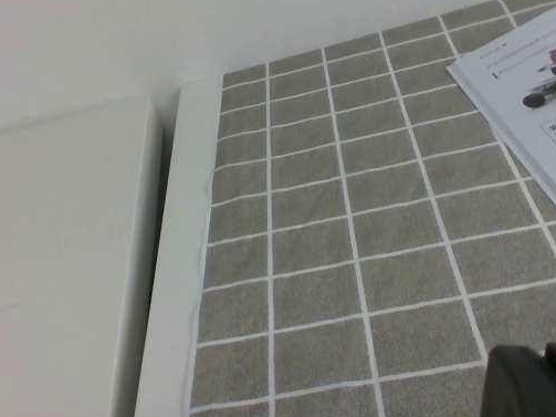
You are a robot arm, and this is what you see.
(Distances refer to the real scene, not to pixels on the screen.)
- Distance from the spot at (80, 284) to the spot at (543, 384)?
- 14.2 inches
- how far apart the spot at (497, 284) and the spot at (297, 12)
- 12.5 inches
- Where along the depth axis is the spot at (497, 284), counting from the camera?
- 13.0 inches
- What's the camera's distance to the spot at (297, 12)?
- 22.0 inches
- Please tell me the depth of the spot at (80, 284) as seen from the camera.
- 16.4 inches
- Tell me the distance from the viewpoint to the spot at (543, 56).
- 17.7 inches
